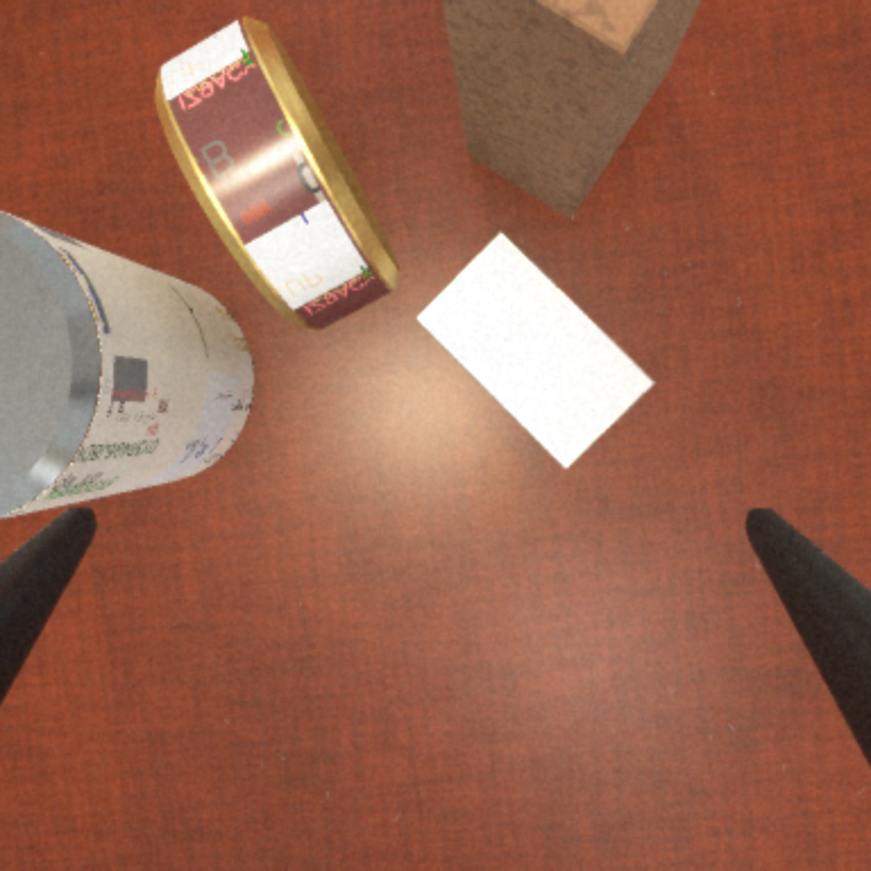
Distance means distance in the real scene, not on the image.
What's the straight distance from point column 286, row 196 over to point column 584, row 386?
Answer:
114 mm
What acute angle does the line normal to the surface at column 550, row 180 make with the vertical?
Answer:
90°
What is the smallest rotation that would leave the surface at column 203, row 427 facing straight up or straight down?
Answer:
90°
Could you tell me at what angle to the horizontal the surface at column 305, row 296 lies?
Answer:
62°
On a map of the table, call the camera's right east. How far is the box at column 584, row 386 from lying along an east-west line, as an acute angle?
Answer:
45°
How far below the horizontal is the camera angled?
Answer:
84°
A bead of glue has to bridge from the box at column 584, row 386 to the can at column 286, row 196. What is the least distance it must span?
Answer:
14 mm
